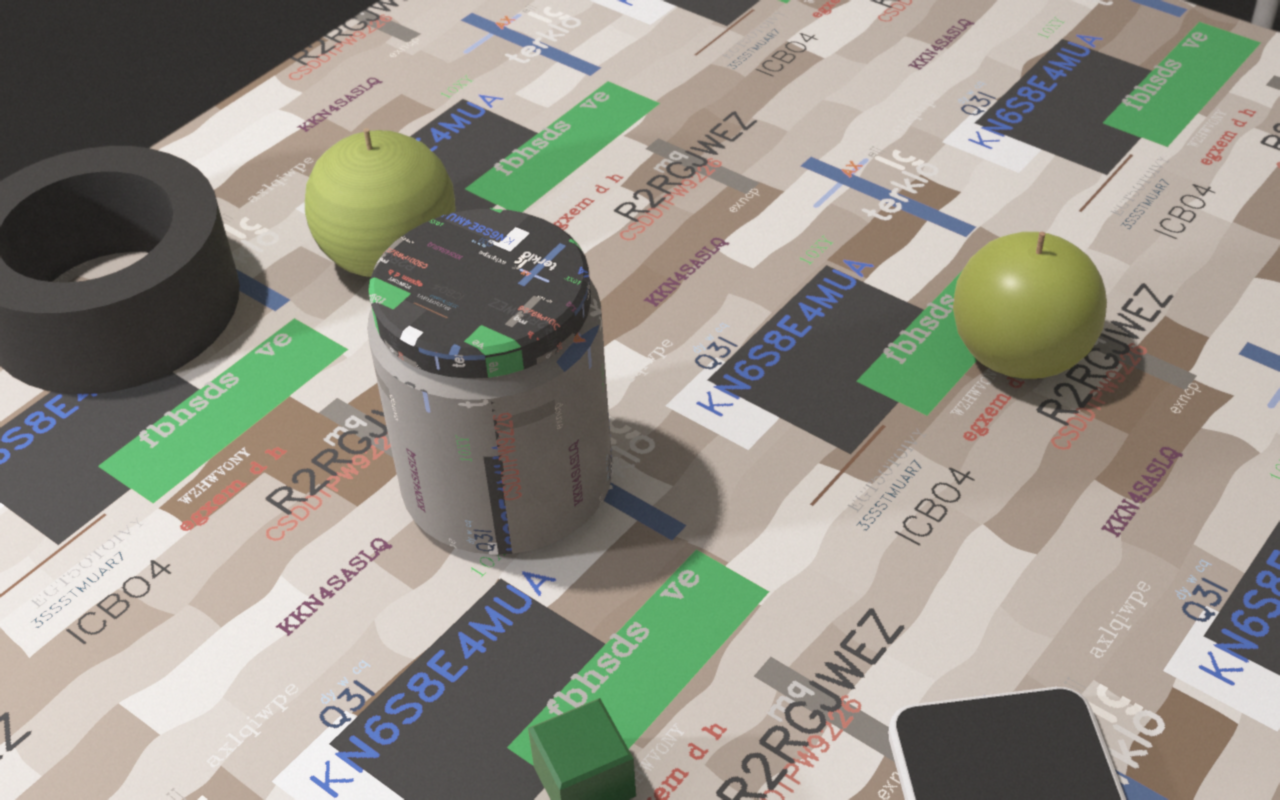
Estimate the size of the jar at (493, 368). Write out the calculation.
True size ~ 13.2 cm
Endpoints: (462, 211), (530, 550)
Apparent size = sqrt((530 - 462)**2 + (550 - 211)**2) = 346 px
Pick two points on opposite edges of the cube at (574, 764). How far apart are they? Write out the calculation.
True size ~ 3.1 cm
Endpoints: (540, 779), (625, 744)
Apparent size = sqrt((625 - 540)**2 + (779 - 744)**2) = 92 px
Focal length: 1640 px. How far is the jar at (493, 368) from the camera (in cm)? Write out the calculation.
Depth = focal length * true size / apparent size = 1640 * 13.2 / 346 = 62.6 cm
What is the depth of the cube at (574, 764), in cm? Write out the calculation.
Depth = focal length * true size / apparent size = 1640 * 3.1 / 92 = 55.3 cm
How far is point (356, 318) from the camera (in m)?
0.741
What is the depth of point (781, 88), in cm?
85.4
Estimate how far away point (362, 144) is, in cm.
72.8
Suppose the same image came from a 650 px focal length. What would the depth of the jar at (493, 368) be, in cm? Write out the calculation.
Depth = focal length * true size / apparent size = 650 * 13.2 / 346 = 24.8 cm
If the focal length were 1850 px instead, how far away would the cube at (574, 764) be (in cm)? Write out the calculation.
Depth = focal length * true size / apparent size = 1850 * 3.1 / 92 = 62.3 cm
